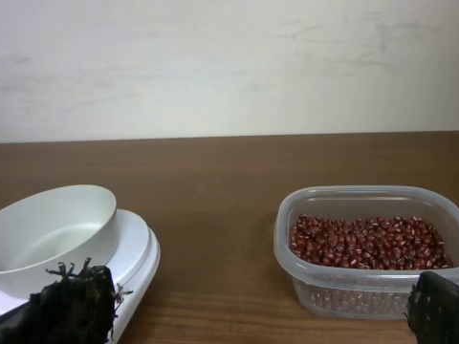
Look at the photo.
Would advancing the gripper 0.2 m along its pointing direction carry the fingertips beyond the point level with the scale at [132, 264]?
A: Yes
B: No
A: Yes

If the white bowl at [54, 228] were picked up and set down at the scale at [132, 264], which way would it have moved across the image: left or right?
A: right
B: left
A: right

